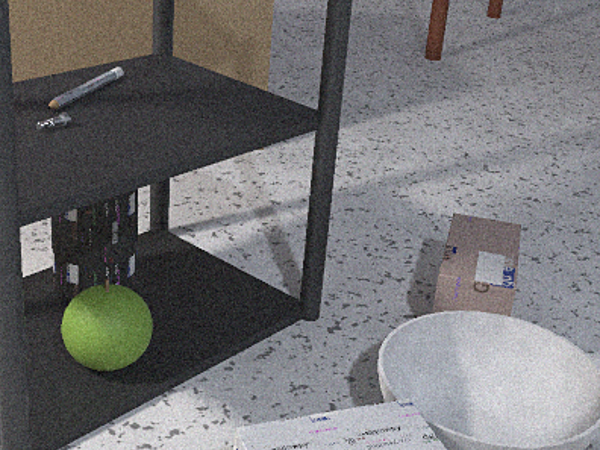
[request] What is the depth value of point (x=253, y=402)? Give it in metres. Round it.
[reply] Estimated at 0.75 m.
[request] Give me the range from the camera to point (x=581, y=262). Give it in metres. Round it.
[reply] Somewhere near 1.00 m.
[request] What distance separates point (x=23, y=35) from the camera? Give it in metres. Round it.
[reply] 1.10 m from the camera.
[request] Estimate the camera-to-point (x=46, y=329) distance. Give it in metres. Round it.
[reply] Depth: 0.80 m.
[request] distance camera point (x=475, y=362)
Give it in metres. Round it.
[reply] It's 0.78 m away.
